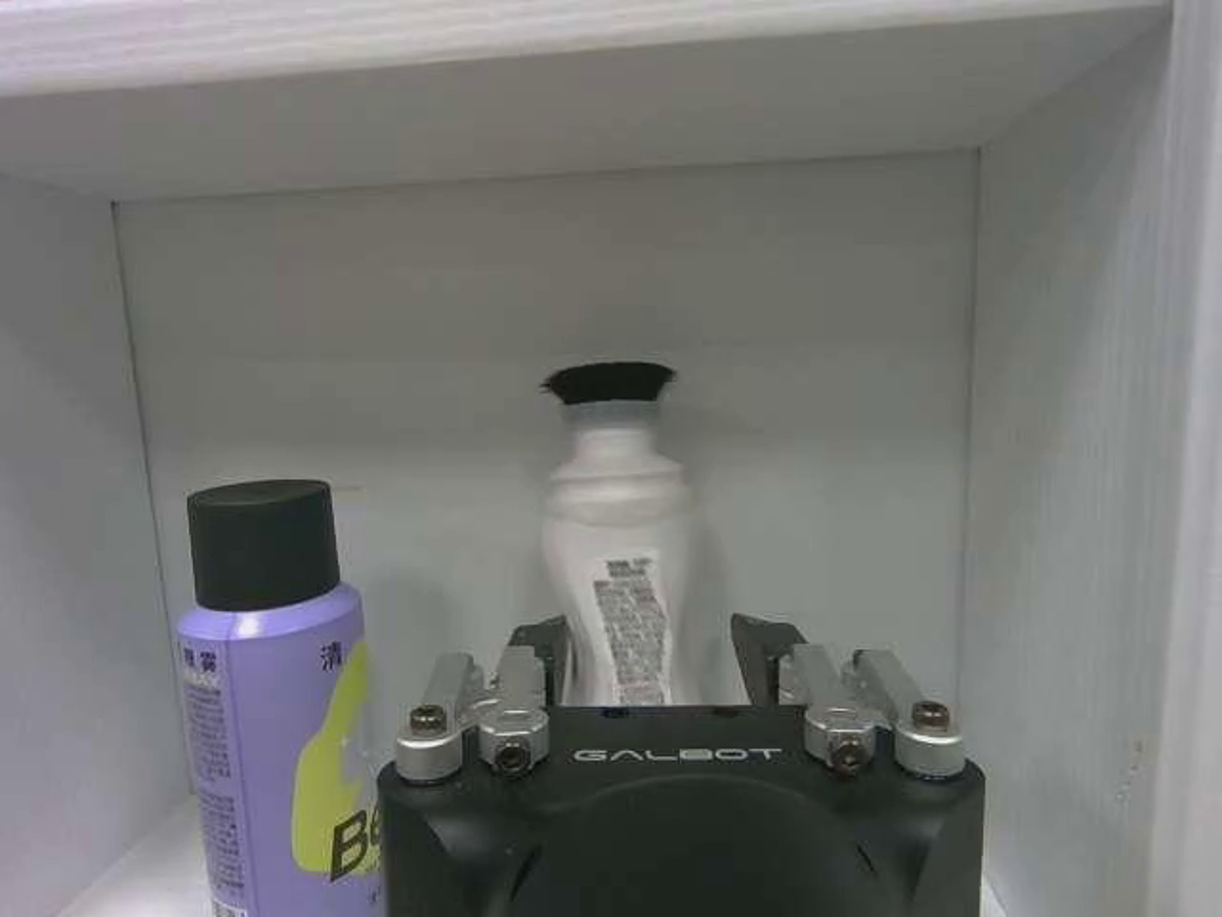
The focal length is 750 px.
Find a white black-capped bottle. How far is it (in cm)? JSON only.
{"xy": [613, 545], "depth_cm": 18.2}
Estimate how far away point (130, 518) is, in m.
0.24
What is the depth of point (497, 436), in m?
0.24
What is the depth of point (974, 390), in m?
0.22
